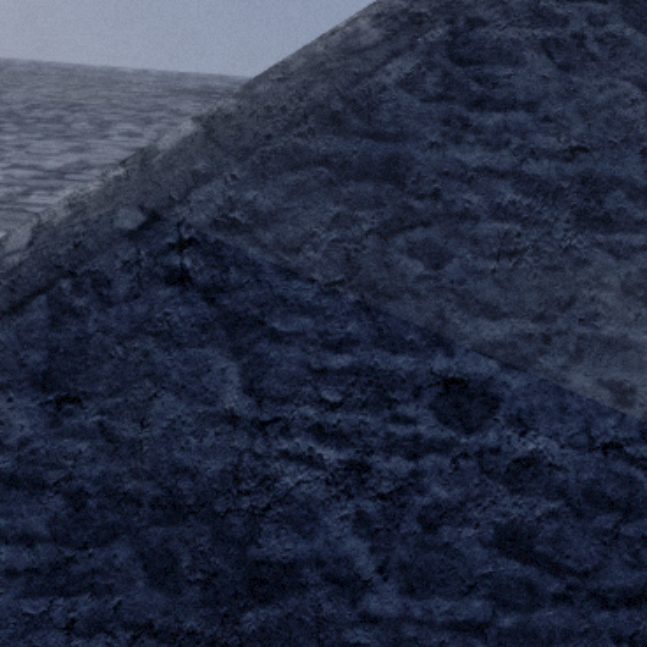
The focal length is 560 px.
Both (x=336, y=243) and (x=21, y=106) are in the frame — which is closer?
(x=336, y=243)

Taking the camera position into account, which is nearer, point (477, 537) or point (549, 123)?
point (477, 537)

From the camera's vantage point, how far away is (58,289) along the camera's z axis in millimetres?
2052

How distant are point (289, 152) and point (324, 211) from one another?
0.27m

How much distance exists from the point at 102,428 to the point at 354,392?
33.6 inches

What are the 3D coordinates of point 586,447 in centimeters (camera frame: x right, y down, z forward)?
(95, 44, 197)

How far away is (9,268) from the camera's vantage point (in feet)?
6.86

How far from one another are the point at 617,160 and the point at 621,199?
0.17 m

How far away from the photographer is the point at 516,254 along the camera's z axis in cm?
208

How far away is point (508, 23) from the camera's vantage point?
224 cm

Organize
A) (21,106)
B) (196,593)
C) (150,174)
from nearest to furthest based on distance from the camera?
(196,593)
(150,174)
(21,106)

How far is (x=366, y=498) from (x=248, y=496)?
1.30 feet

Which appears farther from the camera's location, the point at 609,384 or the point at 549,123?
the point at 549,123

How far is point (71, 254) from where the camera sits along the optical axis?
2.07m

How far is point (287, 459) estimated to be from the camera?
6.45 feet

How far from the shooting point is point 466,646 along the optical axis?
6.18 ft

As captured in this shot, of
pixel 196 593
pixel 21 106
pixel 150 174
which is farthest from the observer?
pixel 21 106

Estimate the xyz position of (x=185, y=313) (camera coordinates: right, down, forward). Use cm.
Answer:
(-48, -4, 204)

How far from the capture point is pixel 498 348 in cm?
203

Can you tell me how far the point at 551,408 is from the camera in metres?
1.99

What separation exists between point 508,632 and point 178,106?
7733 millimetres

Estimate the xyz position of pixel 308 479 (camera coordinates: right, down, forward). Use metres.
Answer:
(-0.04, 0.53, 1.96)

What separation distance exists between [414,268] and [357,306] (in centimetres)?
26
